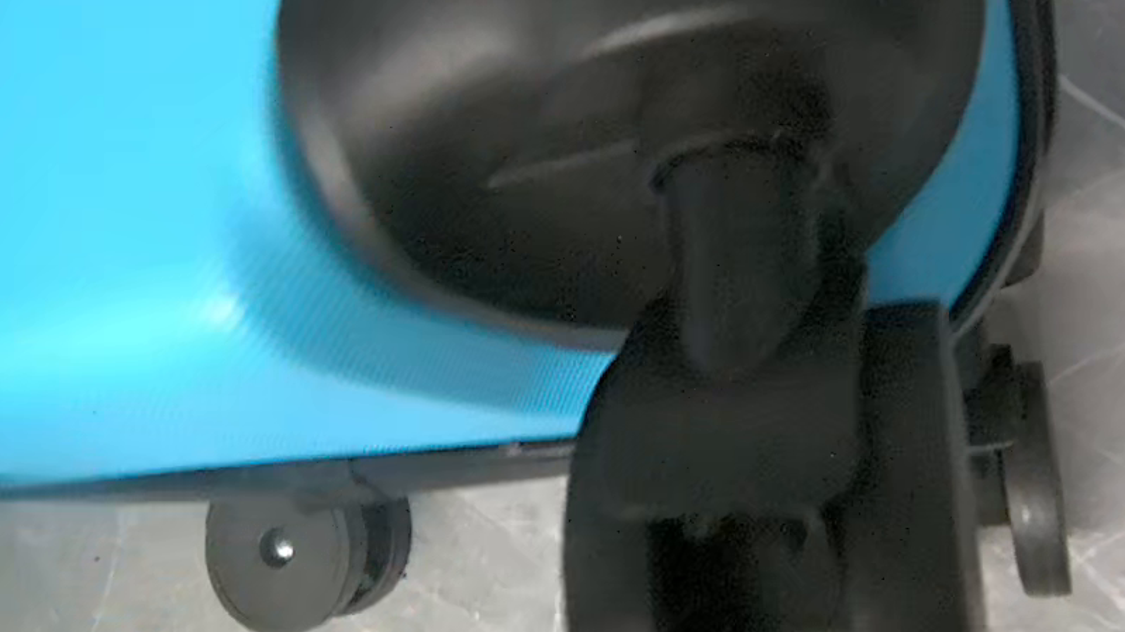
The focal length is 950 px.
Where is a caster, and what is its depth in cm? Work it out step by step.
Position in the image: (304, 567)
Edge pixels: (207, 566), (404, 566)
Span in the image = 404 - 207 = 197 px
Real span ≈ 6.8 cm
Depth = focal length * real span / span in the image = 950 * 6.8 / 197 = 32.8 cm
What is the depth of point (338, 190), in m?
0.108
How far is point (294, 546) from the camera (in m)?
0.329
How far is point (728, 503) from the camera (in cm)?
9.3
